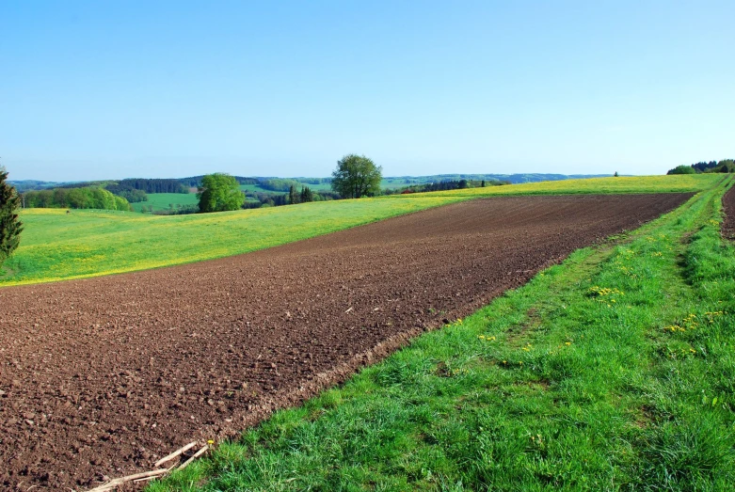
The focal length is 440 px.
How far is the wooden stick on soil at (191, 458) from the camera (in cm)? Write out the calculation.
Opposite edges: (176, 471), (209, 444)
Actual size ≈ 45.2 cm
Size in pixels = √((209 − 176)² + (471 − 444)²) = 43 px
Depth = focal length × actual size ÷ size in pixels = 440 × 45.2 ÷ 43 = 462.5 cm
